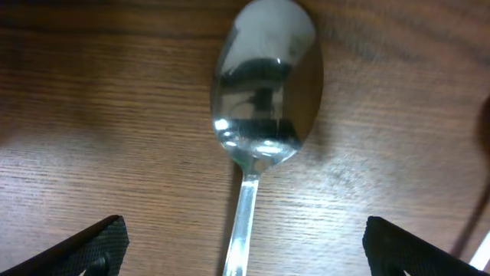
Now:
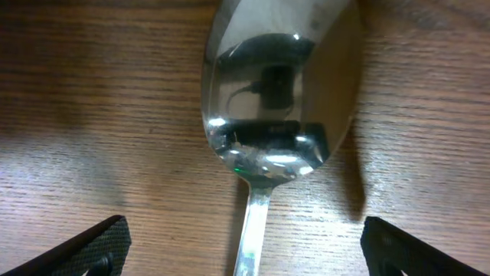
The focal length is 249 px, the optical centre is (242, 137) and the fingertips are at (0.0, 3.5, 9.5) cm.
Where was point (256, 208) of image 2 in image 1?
[247, 190]
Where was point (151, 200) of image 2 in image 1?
[163, 187]
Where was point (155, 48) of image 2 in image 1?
[176, 66]
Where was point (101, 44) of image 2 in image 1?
[136, 61]
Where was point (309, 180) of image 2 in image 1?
[289, 170]
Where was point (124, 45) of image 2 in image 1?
[153, 63]
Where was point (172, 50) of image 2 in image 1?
[188, 68]
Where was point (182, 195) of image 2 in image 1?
[188, 183]
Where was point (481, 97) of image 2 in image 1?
[412, 108]
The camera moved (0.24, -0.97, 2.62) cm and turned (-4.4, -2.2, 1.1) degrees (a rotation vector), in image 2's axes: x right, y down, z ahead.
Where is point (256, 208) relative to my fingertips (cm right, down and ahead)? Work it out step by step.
Same point in image 1: (247, 190)
Lens distortion: small
Corrected for the turn = (247, 190) rotated by (4.4, 2.2, -1.1) degrees = (257, 170)
Shift in y = 170 - 208 = -38 px
Pixels from centre = 170 - 137 = 33 px
Depth = (focal length · move down - pixels from centre · move ahead) / shift = (249 · (-0.97) - 33 · 2.62) / (-38) = (-241.53 - 86.46) / (-38) = -327.99 / (-38) = 8.6 cm
Right of the camera = (x - centre x) · depth / focal length = (256 - 242) · 8.6 / 249 = 0.5 cm
Down from the camera = (y - centre y) · depth / focal length = (208 - 137) · 8.6 / 249 = 2.5 cm
From the fingertips = (right, down, depth) - fingertips = (0.5, 2.5, 8.6) - (0.0, 3.5, 9.5) = (0.5, -1.0, -0.9) cm
Between the fingers? maybe
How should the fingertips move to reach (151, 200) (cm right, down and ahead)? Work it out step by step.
Same point in image 1: (163, 187)
Lens distortion: small
Corrected for the turn = (163, 187) rotated by (4.4, 2.2, -1.1) degrees = (175, 168)
Shift in y = 168 - 200 = -32 px
Pixels from centre = 168 - 137 = 31 px
Depth = (focal length · move down - pixels from centre · move ahead) / shift = (249 · (-0.97) - 31 · 2.62) / (-32) = (-241.53 - 81.22) / (-32) = -322.75 / (-32) = 10.1 cm
Right of the camera = (x - centre x) · depth / focal length = (151 - 242) · 10.1 / 249 = -3.7 cm
Down from the camera = (y - centre y) · depth / focal length = (200 - 137) · 10.1 / 249 = 2.6 cm
From the fingertips = (right, down, depth) - fingertips = (-3.7, 2.6, 10.1) - (0.0, 3.5, 9.5) = (-3.7, -0.9, 0.6) cm
Between the fingers? maybe
